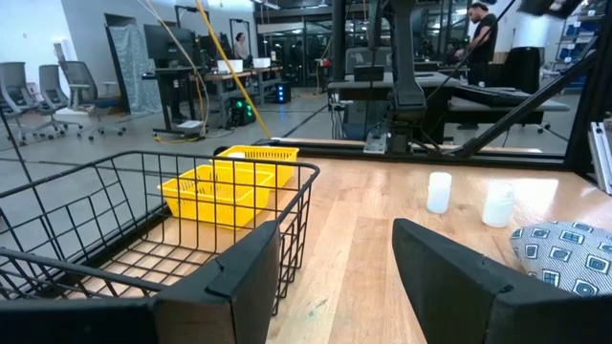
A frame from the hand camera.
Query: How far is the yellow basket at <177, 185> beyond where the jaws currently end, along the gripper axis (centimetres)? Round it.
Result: About 33 centimetres.
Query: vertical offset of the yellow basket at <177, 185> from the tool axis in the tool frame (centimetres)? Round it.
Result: Down 12 centimetres.
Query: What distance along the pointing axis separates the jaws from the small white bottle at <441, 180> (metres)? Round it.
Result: About 0.37 metres.
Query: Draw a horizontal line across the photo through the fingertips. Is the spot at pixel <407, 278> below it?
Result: Yes.
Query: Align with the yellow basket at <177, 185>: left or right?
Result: Left.
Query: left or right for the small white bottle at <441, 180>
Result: Right.
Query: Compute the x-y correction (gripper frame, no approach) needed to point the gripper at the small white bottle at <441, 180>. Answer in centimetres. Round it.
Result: Right 20 centimetres; down 12 centimetres.
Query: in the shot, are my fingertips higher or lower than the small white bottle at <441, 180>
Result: Lower.
